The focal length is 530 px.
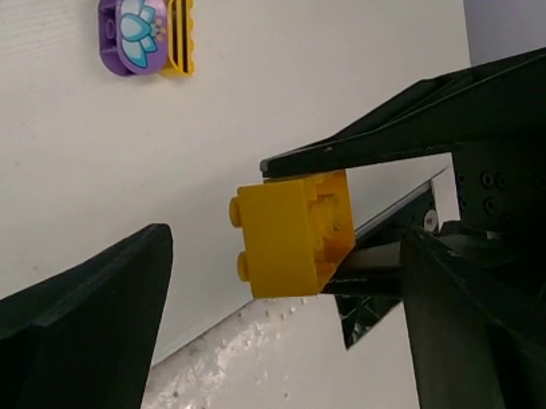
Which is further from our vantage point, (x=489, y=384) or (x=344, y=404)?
(x=344, y=404)

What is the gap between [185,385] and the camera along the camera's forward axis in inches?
18.13

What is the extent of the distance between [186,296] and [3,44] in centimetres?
23.4

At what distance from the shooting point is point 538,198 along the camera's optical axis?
0.543 ft

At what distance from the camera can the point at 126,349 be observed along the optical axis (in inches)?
4.55

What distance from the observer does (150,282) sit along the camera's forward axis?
132 millimetres

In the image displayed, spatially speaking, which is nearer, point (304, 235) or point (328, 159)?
point (304, 235)

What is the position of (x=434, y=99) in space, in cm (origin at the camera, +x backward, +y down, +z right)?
(-17.5, -3.6, 5.5)

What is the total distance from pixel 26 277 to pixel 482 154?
308 millimetres

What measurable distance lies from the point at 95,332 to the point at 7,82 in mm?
293

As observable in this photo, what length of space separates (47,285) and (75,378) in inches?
0.79

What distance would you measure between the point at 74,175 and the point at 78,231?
41mm

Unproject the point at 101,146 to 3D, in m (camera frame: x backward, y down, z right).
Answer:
(-0.383, -0.042, -0.124)

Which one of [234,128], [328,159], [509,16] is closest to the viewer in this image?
[328,159]

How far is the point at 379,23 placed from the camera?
1.849 feet

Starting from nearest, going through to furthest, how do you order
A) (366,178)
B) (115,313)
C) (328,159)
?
(115,313) < (328,159) < (366,178)

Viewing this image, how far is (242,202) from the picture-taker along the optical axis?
142 millimetres

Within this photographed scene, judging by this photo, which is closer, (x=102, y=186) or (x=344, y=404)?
(x=102, y=186)

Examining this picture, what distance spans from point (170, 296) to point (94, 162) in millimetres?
128

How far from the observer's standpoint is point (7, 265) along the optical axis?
35.4 cm

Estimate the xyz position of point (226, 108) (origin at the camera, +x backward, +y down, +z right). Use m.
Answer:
(-0.449, -0.083, -0.039)

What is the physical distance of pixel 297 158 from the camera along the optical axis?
16.3cm

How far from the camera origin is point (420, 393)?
12.1 cm
